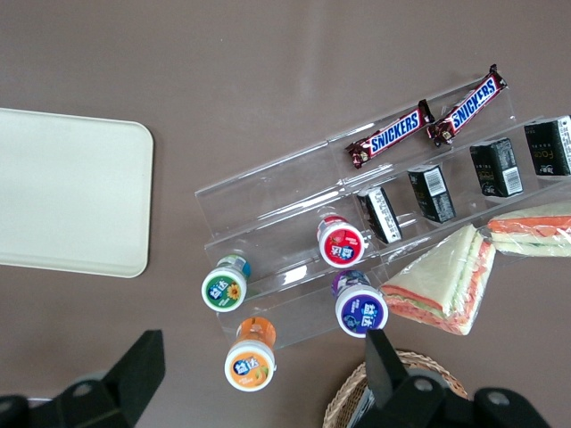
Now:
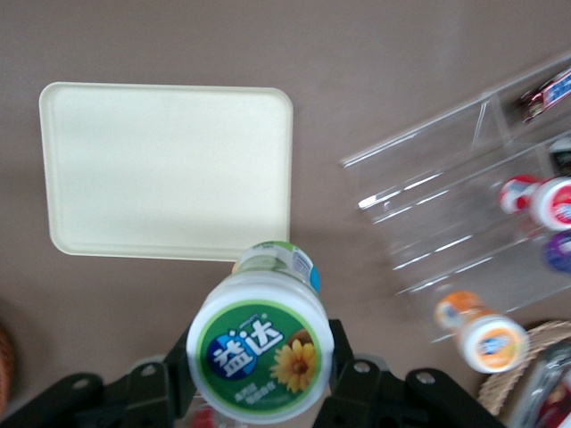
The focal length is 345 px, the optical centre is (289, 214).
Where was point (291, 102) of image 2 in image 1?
[151, 136]
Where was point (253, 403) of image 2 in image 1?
out of view
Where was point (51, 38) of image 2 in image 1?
out of view
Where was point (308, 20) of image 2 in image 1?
[169, 65]
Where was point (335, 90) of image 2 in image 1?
[193, 127]
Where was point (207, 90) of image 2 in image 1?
[79, 120]
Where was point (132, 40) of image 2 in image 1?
[12, 71]
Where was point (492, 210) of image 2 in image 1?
hidden
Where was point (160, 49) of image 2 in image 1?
[38, 81]
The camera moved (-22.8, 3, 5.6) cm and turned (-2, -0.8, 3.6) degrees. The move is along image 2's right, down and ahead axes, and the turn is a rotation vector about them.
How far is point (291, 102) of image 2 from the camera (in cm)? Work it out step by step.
In image 1: (151, 136)
Lens distortion: small
With the camera's turn undone = (151, 136) rotated by (2, 0.8, -3.6) degrees = (150, 132)
Disparity in x = 150 - 291 = -141 px
Pixels from centre = 150 - 289 = -139 px
Depth = (focal length * move right - pixels from centre * move ahead) / disparity = (345 * (-22.8) - (-139) * 5.6) / (-141) = (-7866 - (-778.4)) / (-141) = -7087.6 / (-141) = 50.3 cm
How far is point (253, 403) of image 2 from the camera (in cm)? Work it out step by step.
In image 1: out of view, so can't triangulate
Depth by eye: about 12.3 cm
